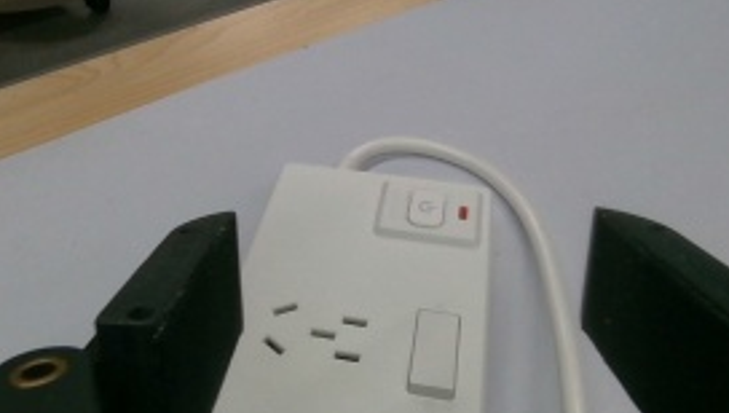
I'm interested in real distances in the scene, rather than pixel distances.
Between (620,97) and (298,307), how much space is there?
0.22m

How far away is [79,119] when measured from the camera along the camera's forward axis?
0.33m

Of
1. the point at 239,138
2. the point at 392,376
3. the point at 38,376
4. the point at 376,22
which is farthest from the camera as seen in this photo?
the point at 376,22

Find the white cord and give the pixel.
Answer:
(553, 299)

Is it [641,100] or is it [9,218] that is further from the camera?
[641,100]

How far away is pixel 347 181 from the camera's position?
0.757 ft

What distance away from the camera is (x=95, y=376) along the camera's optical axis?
68mm

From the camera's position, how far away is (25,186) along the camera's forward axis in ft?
0.87

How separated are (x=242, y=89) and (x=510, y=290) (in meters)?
0.18

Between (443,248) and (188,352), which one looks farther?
(443,248)

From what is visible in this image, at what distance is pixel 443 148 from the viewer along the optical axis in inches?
10.67

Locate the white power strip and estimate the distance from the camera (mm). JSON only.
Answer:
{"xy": [347, 366], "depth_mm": 177}

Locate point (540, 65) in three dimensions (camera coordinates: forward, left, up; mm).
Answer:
(330, -98, 79)

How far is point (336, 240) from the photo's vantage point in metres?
0.21

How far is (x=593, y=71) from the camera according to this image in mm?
327

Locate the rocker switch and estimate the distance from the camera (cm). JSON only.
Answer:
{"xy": [430, 213], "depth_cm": 21.7}

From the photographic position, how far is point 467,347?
0.18 metres

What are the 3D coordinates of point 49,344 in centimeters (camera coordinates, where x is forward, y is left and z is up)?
(20.9, 11.6, -5.1)

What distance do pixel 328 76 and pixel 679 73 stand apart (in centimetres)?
19.4

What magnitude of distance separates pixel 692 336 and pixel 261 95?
0.27m
